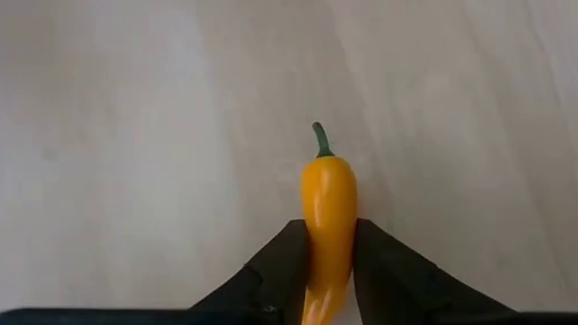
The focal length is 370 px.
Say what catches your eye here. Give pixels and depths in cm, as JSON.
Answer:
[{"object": "green stem", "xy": [323, 141], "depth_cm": 11.7}]

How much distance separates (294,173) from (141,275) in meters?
0.057

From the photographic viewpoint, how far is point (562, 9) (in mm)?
129

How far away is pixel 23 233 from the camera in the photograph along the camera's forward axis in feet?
0.387

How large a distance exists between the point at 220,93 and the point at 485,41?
9.3cm

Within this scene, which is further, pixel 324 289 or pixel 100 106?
pixel 100 106

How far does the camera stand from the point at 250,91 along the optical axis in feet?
0.409

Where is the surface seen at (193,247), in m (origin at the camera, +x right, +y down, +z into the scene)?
(-0.030, 0.027, 0.116)

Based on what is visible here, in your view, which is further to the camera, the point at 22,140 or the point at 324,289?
the point at 22,140

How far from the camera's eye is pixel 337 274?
0.320 ft

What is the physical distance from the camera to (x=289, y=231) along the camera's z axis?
9.4 cm

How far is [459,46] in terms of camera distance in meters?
0.126

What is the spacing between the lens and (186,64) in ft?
0.417

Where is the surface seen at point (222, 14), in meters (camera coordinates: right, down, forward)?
(-0.023, -0.052, 0.130)

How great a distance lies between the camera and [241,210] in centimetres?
11.7

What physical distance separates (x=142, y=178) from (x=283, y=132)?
4.8 centimetres

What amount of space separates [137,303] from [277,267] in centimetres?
6.4
